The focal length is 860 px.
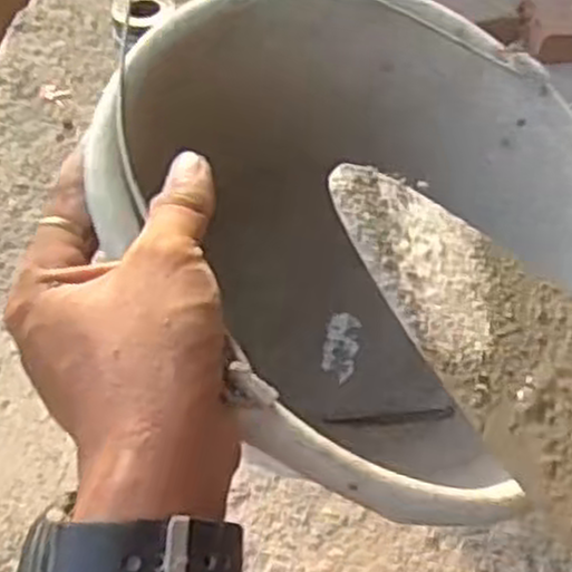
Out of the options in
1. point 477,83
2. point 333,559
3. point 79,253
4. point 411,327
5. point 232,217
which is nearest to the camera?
point 411,327

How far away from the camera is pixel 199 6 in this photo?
373 millimetres

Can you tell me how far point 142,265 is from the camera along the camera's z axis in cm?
29.3

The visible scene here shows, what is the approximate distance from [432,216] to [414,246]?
0.065 feet

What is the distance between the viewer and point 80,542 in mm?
263

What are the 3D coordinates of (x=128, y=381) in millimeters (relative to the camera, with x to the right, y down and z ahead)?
(-47, 29, 276)

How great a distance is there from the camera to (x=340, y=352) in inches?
19.73

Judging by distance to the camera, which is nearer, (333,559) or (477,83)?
(477,83)

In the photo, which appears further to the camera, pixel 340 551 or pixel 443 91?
pixel 340 551

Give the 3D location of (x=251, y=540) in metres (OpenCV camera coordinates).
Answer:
(-0.025, 0.199, 0.713)

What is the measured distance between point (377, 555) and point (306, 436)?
422mm

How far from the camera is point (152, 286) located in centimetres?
28.8

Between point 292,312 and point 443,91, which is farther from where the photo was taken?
point 292,312

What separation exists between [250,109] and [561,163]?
0.171 meters

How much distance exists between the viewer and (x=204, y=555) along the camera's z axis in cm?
26.5

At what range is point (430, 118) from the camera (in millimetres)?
456

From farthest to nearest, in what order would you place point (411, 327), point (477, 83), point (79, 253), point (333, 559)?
point (333, 559)
point (477, 83)
point (79, 253)
point (411, 327)

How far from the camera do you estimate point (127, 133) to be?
34.4cm

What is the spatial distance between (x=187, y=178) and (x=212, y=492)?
11.8 cm

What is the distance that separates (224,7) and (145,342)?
6.93 inches

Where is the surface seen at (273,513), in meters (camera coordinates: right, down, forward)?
(-0.008, 0.183, 0.727)

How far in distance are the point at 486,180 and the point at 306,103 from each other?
10.8 centimetres

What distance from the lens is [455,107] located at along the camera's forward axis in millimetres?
441
